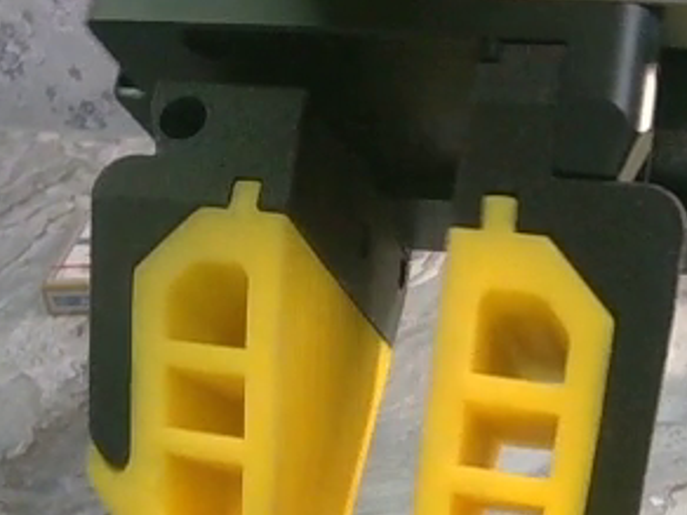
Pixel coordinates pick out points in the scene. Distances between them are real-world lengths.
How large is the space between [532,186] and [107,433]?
0.199ft

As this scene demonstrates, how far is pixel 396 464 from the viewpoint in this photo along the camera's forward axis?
0.38 metres

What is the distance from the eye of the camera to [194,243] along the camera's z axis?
11.5 cm

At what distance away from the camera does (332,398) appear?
132 millimetres

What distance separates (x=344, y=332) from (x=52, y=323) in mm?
392

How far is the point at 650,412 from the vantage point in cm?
9.8

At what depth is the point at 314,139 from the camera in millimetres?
122

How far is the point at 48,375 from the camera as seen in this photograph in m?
0.46

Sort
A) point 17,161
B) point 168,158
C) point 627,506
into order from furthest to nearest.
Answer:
point 17,161
point 168,158
point 627,506

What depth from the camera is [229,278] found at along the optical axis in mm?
117

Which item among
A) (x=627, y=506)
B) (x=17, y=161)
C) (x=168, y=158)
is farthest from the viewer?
(x=17, y=161)

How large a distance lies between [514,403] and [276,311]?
1.20 inches

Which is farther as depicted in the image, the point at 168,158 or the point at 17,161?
the point at 17,161

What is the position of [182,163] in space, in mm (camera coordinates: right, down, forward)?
(-20, -11, 118)

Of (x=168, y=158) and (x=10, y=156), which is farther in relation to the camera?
(x=10, y=156)

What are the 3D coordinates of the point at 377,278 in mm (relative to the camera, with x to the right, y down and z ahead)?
(6, 4, 152)

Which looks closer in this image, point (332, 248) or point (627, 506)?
point (627, 506)

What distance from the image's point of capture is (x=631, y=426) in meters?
0.10

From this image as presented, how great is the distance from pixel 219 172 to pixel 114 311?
2.2 cm

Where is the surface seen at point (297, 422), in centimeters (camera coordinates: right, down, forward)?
(-0.6, 2.1, 11.8)

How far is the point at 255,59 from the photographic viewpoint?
0.12 meters

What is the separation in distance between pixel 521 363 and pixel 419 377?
1.057 feet

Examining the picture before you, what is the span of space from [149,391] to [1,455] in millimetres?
325
